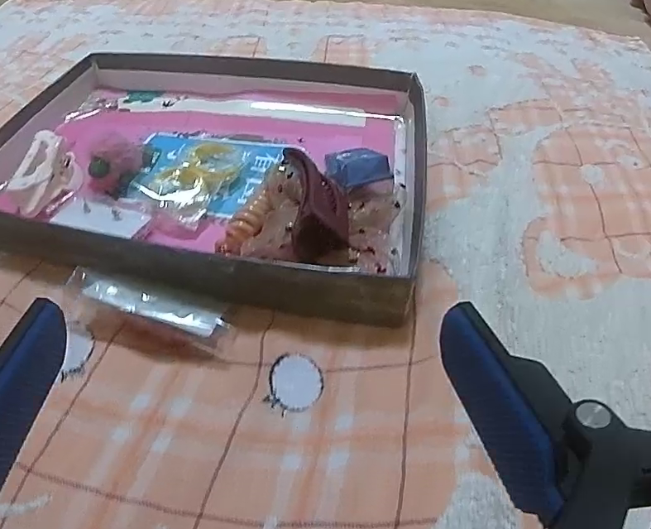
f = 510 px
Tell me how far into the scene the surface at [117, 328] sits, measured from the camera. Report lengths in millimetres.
249 millimeters.
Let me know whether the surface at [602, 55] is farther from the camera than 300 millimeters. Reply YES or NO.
YES.
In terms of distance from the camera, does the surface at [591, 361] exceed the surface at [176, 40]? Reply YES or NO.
NO.
